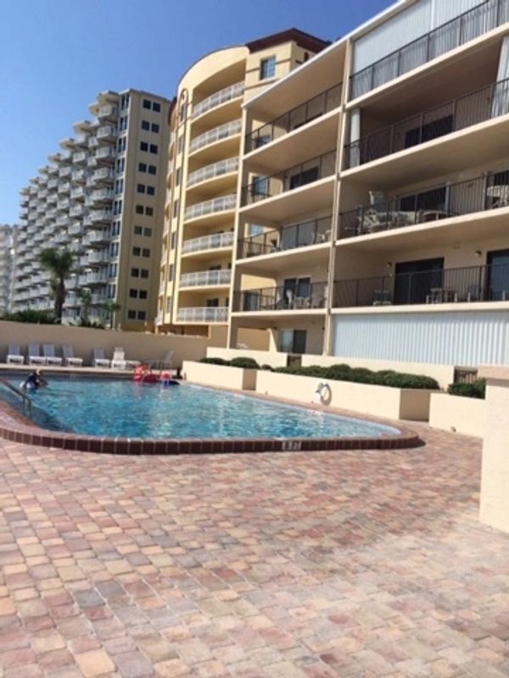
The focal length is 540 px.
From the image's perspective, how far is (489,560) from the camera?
477 cm

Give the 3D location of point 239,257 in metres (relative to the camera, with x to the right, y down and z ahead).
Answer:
(-0.76, -4.21, 27.86)

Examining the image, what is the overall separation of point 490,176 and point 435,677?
16667 mm

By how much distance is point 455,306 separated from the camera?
1598 cm

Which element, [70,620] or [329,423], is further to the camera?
[329,423]

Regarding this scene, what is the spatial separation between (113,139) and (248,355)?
5442 centimetres

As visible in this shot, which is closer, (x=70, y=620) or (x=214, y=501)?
(x=70, y=620)

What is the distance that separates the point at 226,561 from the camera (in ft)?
14.3

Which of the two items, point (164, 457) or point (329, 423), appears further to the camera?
point (329, 423)

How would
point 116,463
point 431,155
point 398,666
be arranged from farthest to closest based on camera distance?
point 431,155 → point 116,463 → point 398,666

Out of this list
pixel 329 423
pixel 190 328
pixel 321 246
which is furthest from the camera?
pixel 190 328

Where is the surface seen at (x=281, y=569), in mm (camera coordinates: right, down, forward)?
(212, 1828, 4297)

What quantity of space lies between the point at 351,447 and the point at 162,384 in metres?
14.6

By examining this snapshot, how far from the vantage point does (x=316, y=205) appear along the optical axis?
25.0 m

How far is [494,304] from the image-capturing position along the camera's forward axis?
14.9m

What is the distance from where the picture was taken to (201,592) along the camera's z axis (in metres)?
3.78

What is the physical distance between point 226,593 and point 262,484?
121 inches

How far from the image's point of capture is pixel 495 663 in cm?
315

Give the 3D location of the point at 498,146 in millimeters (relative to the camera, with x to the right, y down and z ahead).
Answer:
(7327, -5798, 16266)

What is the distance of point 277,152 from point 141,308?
4113 cm

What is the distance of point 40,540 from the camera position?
4445mm

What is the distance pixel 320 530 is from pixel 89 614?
2.54 metres

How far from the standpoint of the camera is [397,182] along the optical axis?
20.7m
